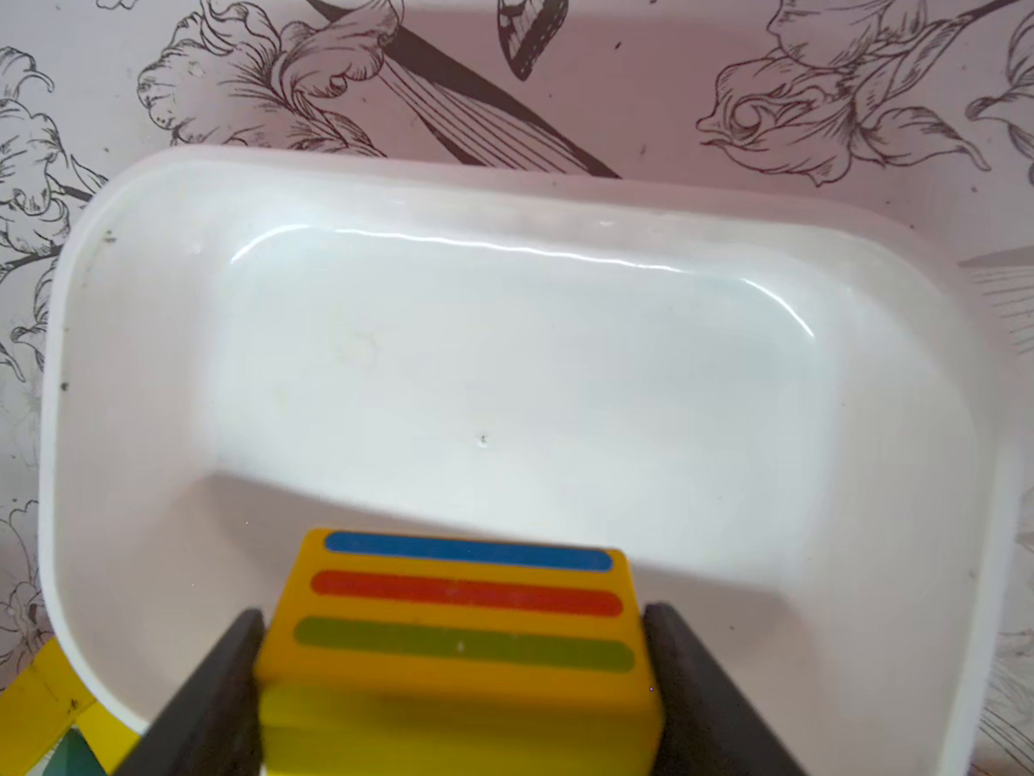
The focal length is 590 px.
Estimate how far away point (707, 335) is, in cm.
19.5
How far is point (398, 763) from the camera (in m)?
0.09
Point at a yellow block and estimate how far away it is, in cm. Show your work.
Pixel: (459, 697)
Opposite edges: (256, 667), (657, 697)
Size in pixels = sqrt((657 - 256)**2 + (697 - 667)**2) = 402 px
True size ~ 5.6 cm
Distance from the camera = focal length * true size / size in pixels = 590 * 5.6 / 402 = 8.2 cm
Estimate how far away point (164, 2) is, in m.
0.23
